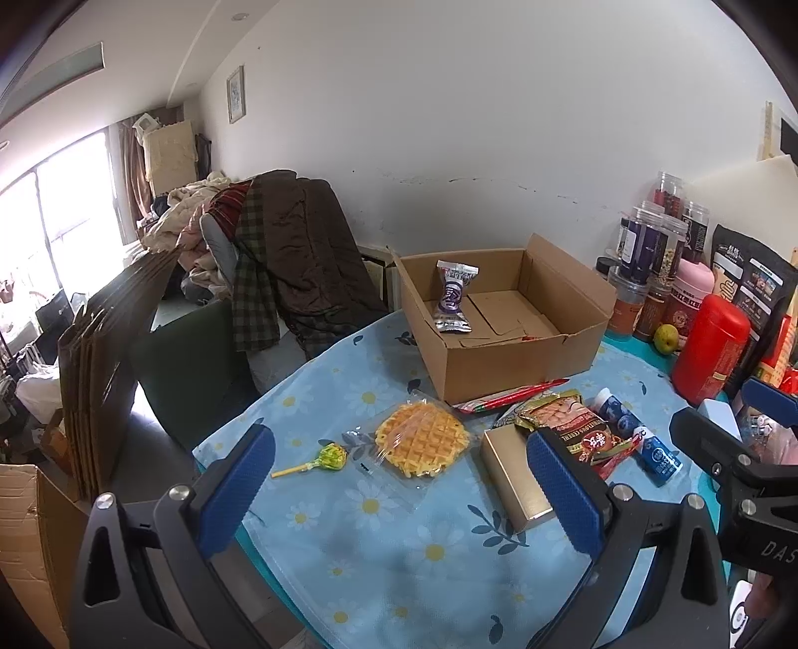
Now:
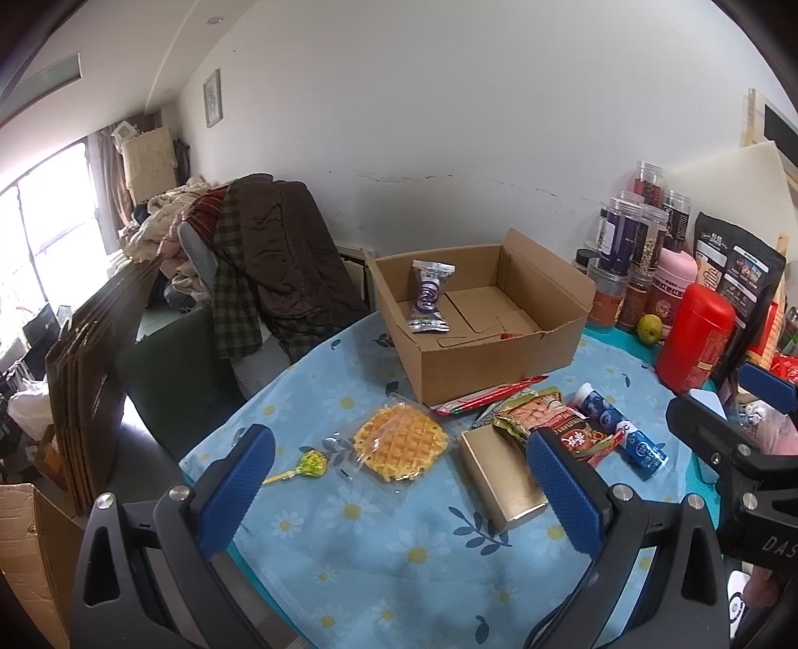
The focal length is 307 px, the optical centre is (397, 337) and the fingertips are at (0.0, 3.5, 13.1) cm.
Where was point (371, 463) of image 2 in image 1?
[392, 458]
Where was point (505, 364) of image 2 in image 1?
[527, 366]
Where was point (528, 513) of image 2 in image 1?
[547, 513]
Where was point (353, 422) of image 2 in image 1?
[375, 416]
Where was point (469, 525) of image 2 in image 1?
[487, 524]
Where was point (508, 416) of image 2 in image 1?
[530, 415]
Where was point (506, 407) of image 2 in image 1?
[529, 407]
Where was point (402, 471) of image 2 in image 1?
[423, 466]
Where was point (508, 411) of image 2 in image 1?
[531, 411]
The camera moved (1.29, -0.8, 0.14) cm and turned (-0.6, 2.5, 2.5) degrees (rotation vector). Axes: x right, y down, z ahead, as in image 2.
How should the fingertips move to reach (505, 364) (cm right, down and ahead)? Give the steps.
Same point in image 1: (527, 366)
Lens distortion: small
Corrected for the turn = (527, 366) rotated by (0.6, -2.5, -2.5) degrees = (512, 357)
Disparity in x = 512 - 505 = 7 px, too small to triangulate
Estimated depth ≈ 33.6 cm
Right of the camera ≈ 12.4 cm
Down from the camera ≈ 3.0 cm
Offset = (right, down, depth) - fingertips = (12.4, 3.0, 33.6) - (0.0, 3.5, 13.1) = (12.4, -0.5, 20.5) cm
Between the fingers? no
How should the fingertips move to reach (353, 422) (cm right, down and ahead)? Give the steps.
Same point in image 1: (375, 416)
Lens distortion: small
Corrected for the turn = (375, 416) rotated by (0.6, -2.5, -2.5) degrees = (365, 414)
Disparity in x = 365 - 353 = 12 px
Pixels from centre = 365 - 397 = -32 px
Depth = (focal length * move right - pixels from centre * move ahead) / disparity = (307 * 1.29 - (-32) * 0.14) / 12 = (396.03 - (-4.48)) / 12 = 400.51 / 12 = 33.4 cm
Right of the camera ≈ -4.9 cm
Down from the camera ≈ 9.4 cm
Offset = (right, down, depth) - fingertips = (-4.9, 9.4, 33.4) - (0.0, 3.5, 13.1) = (-4.9, 5.9, 20.3) cm
Between the fingers? no
